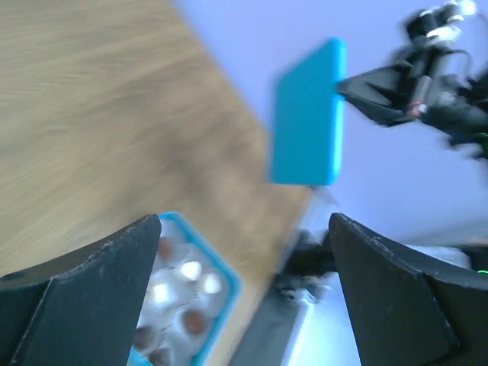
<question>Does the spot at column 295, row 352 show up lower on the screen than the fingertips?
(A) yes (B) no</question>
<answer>(A)</answer>
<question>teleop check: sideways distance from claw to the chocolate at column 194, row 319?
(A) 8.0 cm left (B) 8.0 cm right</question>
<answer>(A)</answer>
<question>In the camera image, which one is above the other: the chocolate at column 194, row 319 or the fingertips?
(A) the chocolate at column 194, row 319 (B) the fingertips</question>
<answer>(B)</answer>
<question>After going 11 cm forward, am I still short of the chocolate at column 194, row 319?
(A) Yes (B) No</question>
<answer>(B)</answer>
